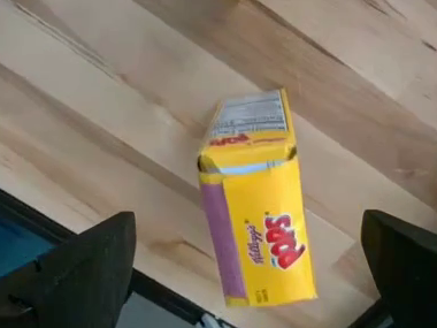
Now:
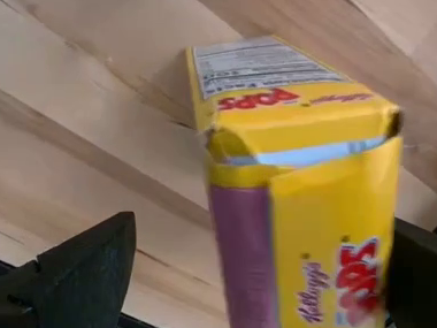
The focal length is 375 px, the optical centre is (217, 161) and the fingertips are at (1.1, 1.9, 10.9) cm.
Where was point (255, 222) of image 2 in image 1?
[220, 203]
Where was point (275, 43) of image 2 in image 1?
[276, 97]
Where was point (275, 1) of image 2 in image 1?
[285, 66]
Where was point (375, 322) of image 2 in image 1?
[303, 269]
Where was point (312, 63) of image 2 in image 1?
[280, 116]
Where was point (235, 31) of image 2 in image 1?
[257, 87]
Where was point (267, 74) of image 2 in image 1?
[247, 124]
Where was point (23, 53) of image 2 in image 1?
[117, 104]
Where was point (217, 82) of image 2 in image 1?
[217, 129]
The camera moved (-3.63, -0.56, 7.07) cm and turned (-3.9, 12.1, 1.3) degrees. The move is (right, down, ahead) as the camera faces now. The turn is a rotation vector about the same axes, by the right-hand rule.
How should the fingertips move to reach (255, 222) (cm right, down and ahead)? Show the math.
Same point in image 1: (220, 203)
Lens distortion: small
With the camera's turn undone = (220, 203) rotated by (3.9, -12.1, -1.3) degrees = (141, 179)
Parallax in x = 141 - 255 = -114 px
Pixels from centre = 141 - 217 = -76 px
Depth = (focal length * move right - pixels from centre * move ahead) / parallax = (375 * (-3.63) - (-76) * 7.07) / (-114) = (-1361.25 - (-537.32)) / (-114) = -823.93 / (-114) = 7.2 cm
Right of the camera = (x - centre x) * depth / focal length = (255 - 217) * 7.2 / 375 = 0.7 cm
Down from the camera = (y - centre y) * depth / focal length = (222 - 161) * 7.2 / 375 = 1.2 cm
Offset = (right, down, depth) - fingertips = (0.7, 1.2, 7.2) - (1.1, 1.9, 10.9) = (-0.4, -0.7, -3.7) cm
Between the fingers? no
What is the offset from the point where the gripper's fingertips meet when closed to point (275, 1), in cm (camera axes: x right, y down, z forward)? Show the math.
Same point in image 1: (285, 66)
Lens distortion: small
With the camera's turn undone = (285, 66) rotated by (3.9, -12.1, -1.3) degrees = (203, 39)
Parallax in x = 203 - 275 = -72 px
Pixels from centre = 203 - 217 = -14 px
Depth = (focal length * move right - pixels from centre * move ahead) / parallax = (375 * (-3.63) - (-14) * 7.07) / (-72) = (-1361.25 - (-98.98)) / (-72) = -1262.27 / (-72) = 17.5 cm
Right of the camera = (x - centre x) * depth / focal length = (275 - 217) * 17.5 / 375 = 2.7 cm
Down from the camera = (y - centre y) * depth / focal length = (1 - 161) * 17.5 / 375 = -7.5 cm
Offset = (right, down, depth) - fingertips = (2.7, -7.5, 17.5) - (1.1, 1.9, 10.9) = (1.6, -9.4, 6.6) cm
Between the fingers? no
